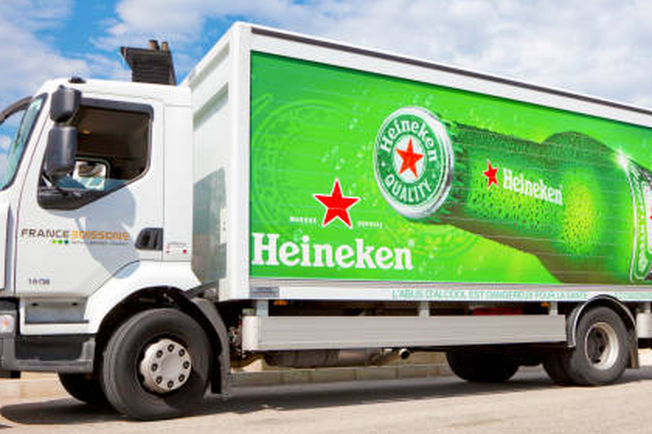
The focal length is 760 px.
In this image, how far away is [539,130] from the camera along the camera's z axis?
9544 mm

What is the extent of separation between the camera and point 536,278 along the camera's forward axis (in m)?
9.18

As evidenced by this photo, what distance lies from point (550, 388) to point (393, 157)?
155 inches

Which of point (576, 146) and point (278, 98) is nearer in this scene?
point (278, 98)

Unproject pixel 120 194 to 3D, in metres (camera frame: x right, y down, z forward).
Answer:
(-1.89, -0.21, 7.09)

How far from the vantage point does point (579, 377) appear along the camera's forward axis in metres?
9.49

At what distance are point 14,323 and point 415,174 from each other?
4.24 m

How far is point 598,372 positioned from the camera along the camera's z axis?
31.7ft

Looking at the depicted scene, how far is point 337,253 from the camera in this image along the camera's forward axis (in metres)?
7.72

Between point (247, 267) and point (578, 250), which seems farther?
point (578, 250)

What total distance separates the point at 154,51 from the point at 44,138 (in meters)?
1.76

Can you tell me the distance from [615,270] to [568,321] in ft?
3.72

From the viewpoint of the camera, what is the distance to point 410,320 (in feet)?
26.7

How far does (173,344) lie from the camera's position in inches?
275

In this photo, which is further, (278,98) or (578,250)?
(578,250)

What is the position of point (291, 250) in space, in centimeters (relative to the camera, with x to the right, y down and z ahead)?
(-34, 33, 745)

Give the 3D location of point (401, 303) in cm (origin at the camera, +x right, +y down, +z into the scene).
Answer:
(83, 94, 829)

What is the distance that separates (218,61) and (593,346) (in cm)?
601

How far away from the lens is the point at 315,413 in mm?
7472

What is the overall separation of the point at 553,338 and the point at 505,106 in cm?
294

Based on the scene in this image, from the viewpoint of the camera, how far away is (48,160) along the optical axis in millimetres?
6537
